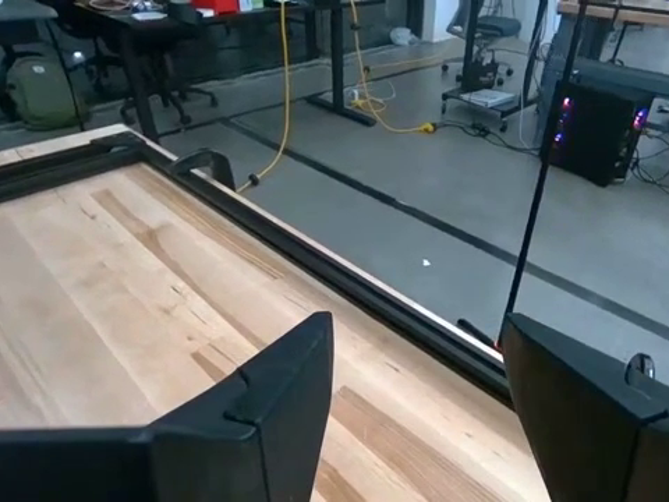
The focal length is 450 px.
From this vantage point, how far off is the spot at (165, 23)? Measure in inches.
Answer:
About 84.0 inches
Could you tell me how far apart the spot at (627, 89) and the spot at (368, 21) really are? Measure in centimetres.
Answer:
About 254.3 centimetres
